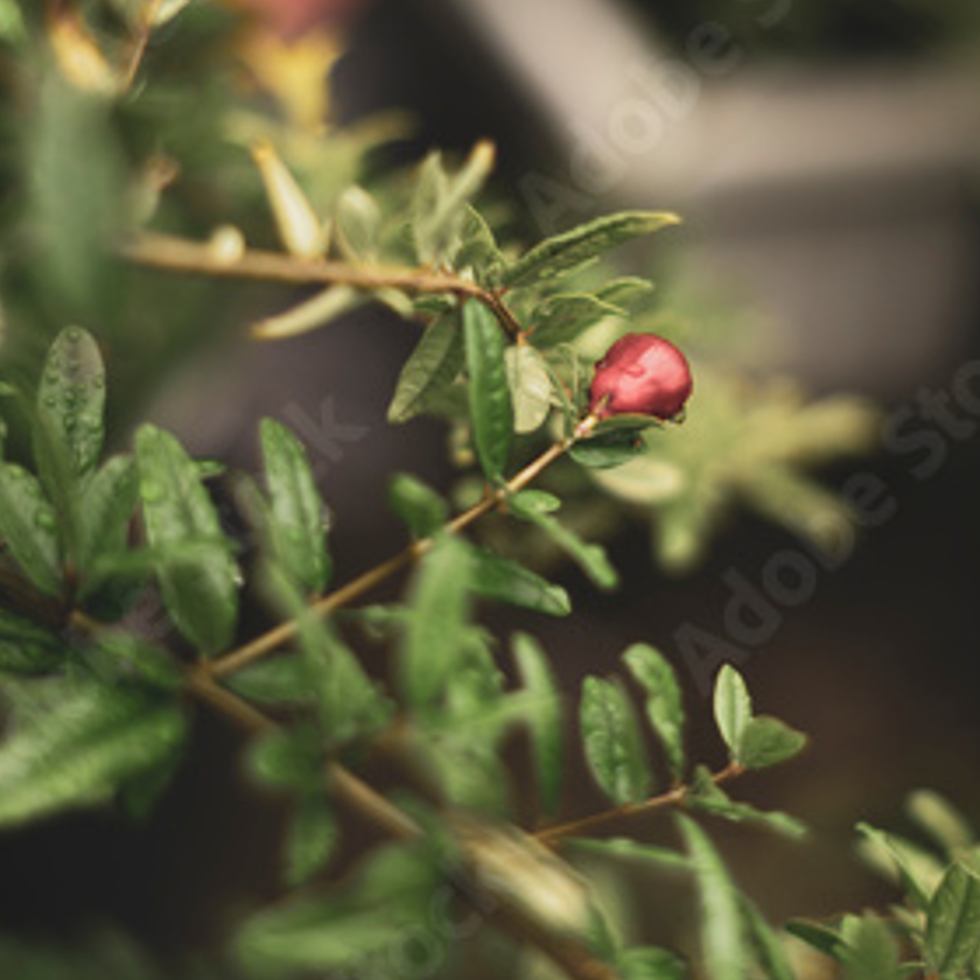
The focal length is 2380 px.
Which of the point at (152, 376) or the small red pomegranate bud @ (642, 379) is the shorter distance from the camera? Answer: the small red pomegranate bud @ (642, 379)
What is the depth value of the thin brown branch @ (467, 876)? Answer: 0.367 m
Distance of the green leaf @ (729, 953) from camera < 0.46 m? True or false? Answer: true
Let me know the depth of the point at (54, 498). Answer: 0.377 m
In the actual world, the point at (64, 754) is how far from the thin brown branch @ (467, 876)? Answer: 0.067 m
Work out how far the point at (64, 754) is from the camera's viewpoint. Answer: 0.343 m
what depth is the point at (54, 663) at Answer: 0.371 m
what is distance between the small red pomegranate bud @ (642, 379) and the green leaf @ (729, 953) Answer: 0.092 m
